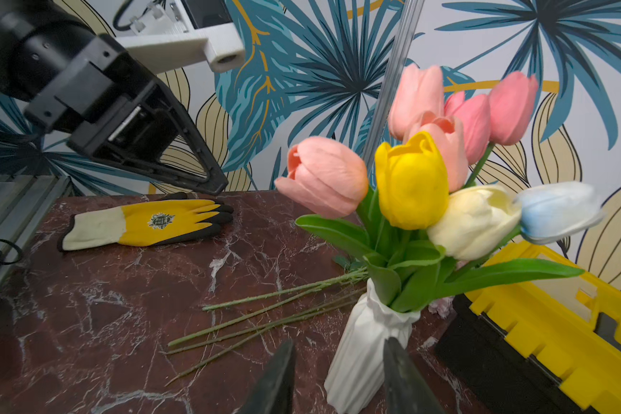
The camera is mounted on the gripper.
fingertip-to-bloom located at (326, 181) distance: 2.5 inches
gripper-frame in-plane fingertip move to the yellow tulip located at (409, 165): 1.1 inches right, 2.3 inches up
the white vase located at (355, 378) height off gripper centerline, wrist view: 6.6 inches down
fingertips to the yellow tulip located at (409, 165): 3.0 inches
